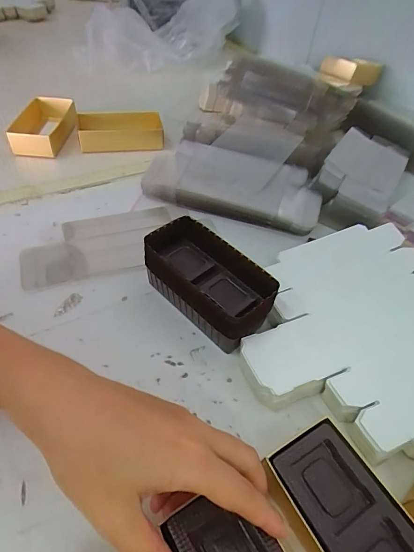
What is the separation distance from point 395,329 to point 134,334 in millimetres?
225

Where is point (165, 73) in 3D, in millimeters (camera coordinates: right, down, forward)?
(-82, -395, 709)

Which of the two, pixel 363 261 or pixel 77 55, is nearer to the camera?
pixel 363 261

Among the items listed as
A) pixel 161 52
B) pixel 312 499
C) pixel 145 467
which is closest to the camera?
pixel 145 467

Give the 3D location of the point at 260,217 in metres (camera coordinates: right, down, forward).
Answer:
(0.059, -0.064, 0.399)

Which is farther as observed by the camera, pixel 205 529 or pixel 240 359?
pixel 240 359

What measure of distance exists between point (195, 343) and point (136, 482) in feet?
0.48

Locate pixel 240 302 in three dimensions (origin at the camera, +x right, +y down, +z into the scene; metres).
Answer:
(0.028, 0.023, 0.303)

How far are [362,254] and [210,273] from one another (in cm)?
15.0

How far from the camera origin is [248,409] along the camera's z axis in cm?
28.1

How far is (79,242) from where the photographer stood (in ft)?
1.25

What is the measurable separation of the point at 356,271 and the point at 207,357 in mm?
160

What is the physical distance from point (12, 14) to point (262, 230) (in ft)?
3.11

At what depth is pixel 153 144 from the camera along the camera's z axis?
517 mm

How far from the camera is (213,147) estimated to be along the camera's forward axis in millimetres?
444

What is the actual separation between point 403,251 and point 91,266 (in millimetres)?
307

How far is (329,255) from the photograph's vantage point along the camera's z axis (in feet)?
1.14

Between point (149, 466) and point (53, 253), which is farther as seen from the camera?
point (53, 253)

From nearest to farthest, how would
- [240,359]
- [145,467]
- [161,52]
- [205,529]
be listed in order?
1. [145,467]
2. [205,529]
3. [240,359]
4. [161,52]

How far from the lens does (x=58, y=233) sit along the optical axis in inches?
15.48

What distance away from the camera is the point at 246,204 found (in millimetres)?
411

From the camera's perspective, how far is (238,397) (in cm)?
28.3

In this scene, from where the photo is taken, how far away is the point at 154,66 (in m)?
0.69
